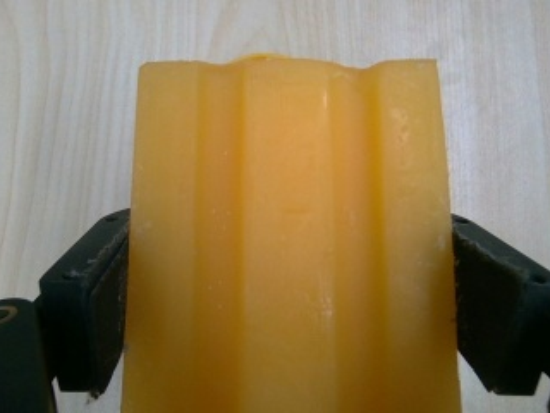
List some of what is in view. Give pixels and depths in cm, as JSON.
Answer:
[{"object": "orange block", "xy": [287, 241], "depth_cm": 7.3}]

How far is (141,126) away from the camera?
0.077 m

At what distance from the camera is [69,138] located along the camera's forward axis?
0.564ft

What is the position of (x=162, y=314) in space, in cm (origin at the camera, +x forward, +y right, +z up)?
(7.3, -2.2, -2.1)

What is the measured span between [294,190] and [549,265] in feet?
0.495

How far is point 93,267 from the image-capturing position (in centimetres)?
6.6

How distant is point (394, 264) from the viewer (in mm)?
76

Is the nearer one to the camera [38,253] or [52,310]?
[52,310]

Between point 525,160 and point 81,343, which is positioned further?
point 525,160

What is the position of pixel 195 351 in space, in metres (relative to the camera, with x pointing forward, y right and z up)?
(0.072, -0.016, -0.028)

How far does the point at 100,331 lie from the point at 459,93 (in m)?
0.180

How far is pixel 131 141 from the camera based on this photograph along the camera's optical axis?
17.3 centimetres

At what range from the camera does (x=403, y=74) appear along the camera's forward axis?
0.263ft

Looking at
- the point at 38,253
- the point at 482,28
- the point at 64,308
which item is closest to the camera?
the point at 64,308

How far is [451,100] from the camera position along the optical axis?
179 millimetres

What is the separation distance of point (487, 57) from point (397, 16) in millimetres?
46

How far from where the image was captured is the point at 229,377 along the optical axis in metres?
0.070
